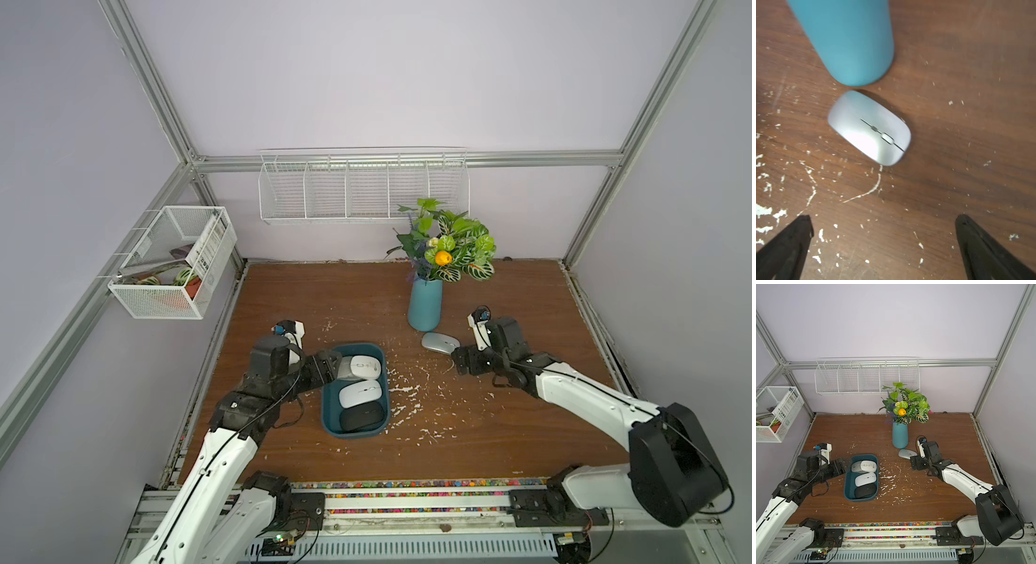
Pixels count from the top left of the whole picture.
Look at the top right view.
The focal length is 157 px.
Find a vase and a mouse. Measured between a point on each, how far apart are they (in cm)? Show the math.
Vase: at (849, 36), depth ≈ 15.2 cm
Mouse: at (868, 127), depth ≈ 18.5 cm
Offset across the image ≈ 8.2 cm
Depth offset = 18.5 - 15.2 = 3.3 cm
Distance = √(offset across the image² + depth offset²) = √(8.2² + 3.3²) = 8.8 cm
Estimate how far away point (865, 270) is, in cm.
16.8
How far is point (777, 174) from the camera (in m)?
0.207
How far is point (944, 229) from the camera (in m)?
0.168
